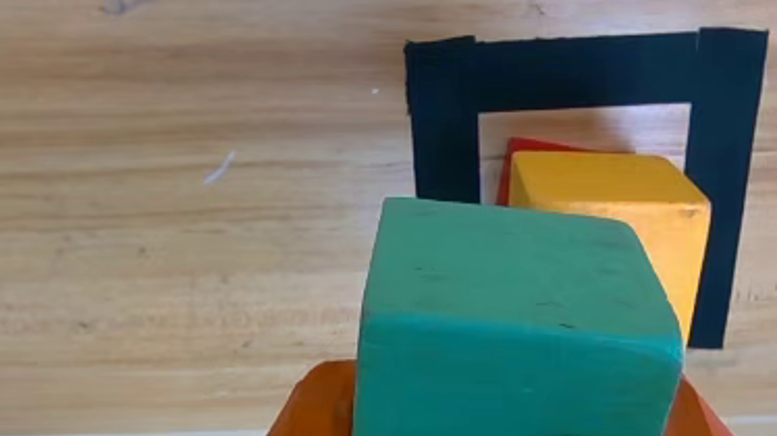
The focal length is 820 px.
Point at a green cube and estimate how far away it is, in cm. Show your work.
Location: (510, 389)
Edges: (357, 375), (672, 401)
Size in the image = sqrt((672 - 357)^2 + (401 - 375)^2) = 316 px
Actual size ≈ 4.1 cm
Distance = focal length * actual size / size in the image = 820 * 4.1 / 316 = 10.6 cm
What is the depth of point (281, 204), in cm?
25.4
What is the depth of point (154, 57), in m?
0.234
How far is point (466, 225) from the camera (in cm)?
12.4
